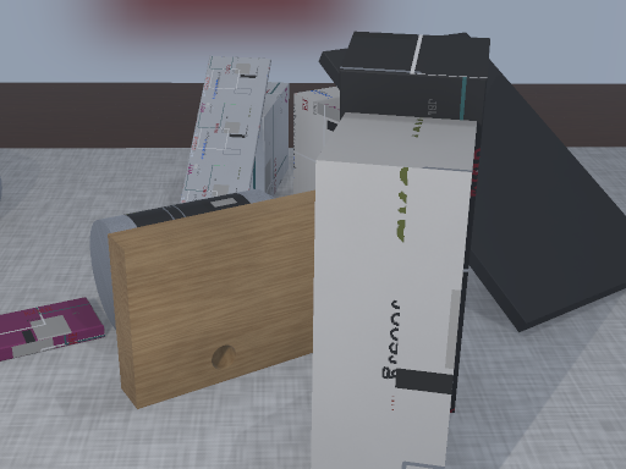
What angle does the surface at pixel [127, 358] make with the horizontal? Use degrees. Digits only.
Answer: 90
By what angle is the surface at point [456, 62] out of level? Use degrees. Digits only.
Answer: 14
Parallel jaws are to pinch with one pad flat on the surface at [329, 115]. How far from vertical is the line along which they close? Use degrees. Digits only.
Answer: 89
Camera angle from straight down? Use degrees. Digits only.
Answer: 66
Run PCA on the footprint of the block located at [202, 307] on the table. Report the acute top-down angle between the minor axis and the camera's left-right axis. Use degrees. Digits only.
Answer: 57
